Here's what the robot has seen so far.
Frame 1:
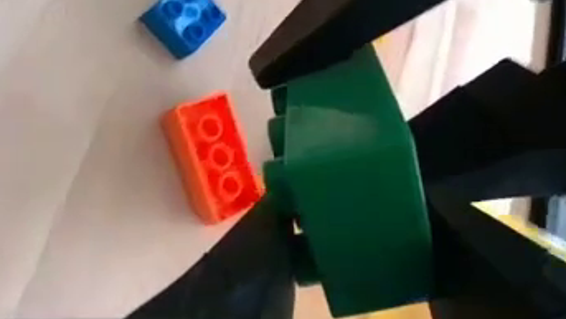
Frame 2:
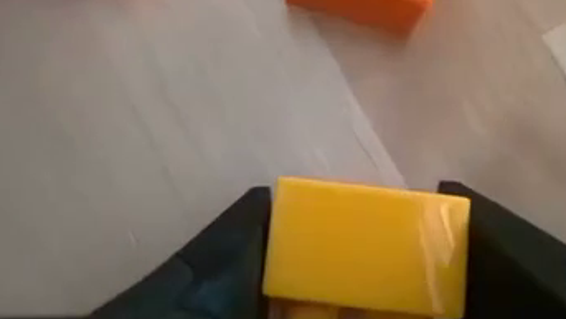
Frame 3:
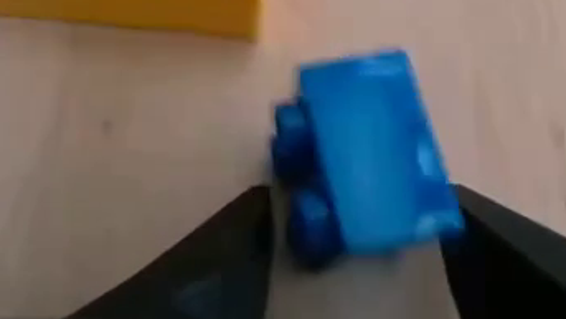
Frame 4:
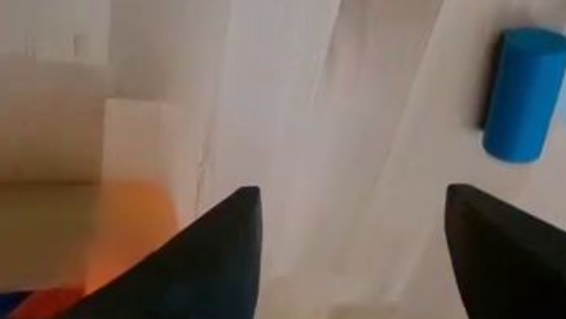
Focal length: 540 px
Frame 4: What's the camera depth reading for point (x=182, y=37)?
8.7 inches
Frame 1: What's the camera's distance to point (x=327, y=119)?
4.0 inches
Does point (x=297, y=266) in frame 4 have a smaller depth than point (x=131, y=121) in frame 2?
Nope
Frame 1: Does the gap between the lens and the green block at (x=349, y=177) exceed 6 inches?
Nope
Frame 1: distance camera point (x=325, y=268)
3.7 inches
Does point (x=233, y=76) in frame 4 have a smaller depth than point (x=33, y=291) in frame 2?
Nope
